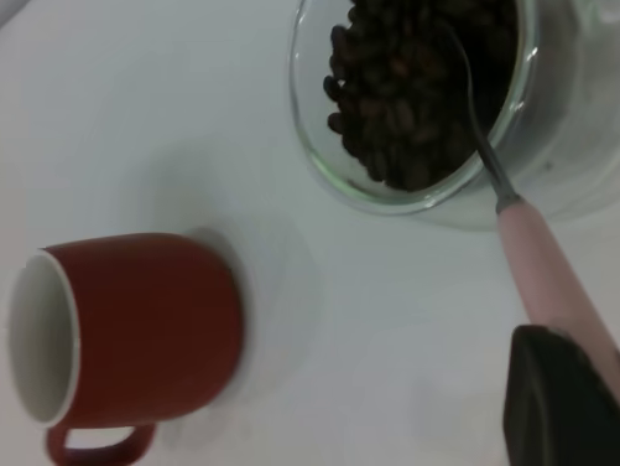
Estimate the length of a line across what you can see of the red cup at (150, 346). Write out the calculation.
Actual span: about 11.0 cm
Opposite edges: (12, 365), (242, 334)
Span in the image = sqrt((242 - 12)^2 + (365 - 334)^2) = 232 px
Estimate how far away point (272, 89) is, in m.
0.360
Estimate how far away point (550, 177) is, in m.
0.245
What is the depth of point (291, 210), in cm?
34.7
